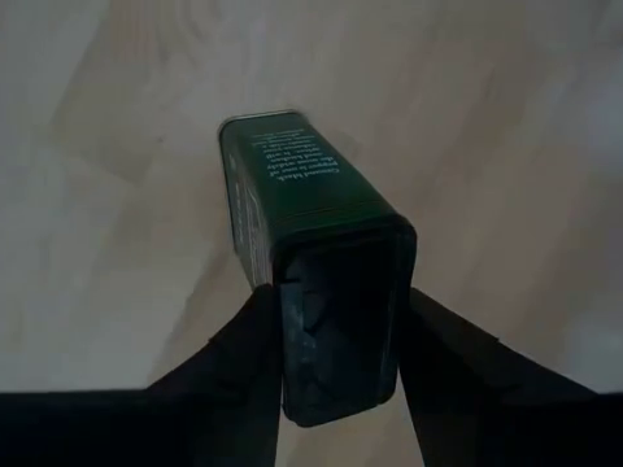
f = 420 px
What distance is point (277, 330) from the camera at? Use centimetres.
8.2 centimetres
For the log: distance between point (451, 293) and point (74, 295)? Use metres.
0.189 metres
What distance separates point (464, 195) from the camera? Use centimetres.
22.6 centimetres
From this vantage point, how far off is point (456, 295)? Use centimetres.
23.3 centimetres
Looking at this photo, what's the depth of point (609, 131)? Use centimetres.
24.2 centimetres
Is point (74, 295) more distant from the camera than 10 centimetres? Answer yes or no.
yes
